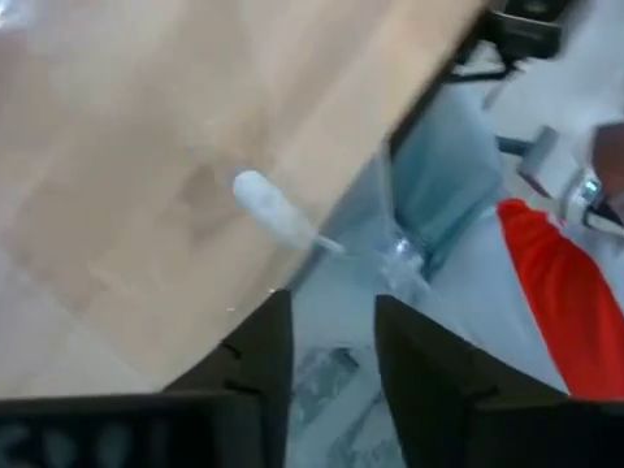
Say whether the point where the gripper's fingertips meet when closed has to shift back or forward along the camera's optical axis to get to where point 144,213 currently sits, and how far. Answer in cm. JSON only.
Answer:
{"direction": "forward", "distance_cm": 5.6}

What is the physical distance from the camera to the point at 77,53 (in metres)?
0.125

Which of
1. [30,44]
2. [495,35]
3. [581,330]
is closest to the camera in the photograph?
[30,44]

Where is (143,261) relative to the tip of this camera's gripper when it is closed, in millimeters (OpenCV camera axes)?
(-78, -8, 64)

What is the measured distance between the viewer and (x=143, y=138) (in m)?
0.151

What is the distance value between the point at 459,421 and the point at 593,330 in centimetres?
63.3

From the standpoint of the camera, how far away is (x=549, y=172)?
78.5 centimetres

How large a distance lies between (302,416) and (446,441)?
15.0 cm

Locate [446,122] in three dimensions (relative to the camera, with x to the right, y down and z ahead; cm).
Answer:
(20.8, -17.2, 65.7)

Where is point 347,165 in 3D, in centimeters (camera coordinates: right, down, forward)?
(2.1, -3.9, 24.5)

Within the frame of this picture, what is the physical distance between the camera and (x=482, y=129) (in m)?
0.705

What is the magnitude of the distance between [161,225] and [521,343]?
58.2cm

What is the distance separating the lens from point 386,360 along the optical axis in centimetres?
9.4

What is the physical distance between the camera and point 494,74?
27.8 centimetres

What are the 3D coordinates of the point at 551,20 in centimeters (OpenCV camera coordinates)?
(13.9, -12.4, 24.6)

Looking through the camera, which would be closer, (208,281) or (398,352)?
(398,352)

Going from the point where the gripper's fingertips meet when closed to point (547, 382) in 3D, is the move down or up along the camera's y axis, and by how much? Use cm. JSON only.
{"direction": "down", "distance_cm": 17.7}

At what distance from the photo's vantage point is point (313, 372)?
21.6 cm

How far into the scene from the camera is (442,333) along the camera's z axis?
8.2 cm

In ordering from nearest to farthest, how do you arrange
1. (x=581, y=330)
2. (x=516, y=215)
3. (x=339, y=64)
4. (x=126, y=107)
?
(x=126, y=107)
(x=339, y=64)
(x=581, y=330)
(x=516, y=215)

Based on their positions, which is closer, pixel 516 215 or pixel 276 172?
pixel 276 172

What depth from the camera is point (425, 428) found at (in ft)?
0.246

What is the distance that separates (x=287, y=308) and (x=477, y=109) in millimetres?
702

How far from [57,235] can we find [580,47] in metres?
3.240

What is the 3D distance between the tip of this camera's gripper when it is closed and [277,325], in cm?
2.9

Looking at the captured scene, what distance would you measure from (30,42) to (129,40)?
2.9 cm

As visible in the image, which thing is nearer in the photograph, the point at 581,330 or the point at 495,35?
the point at 495,35
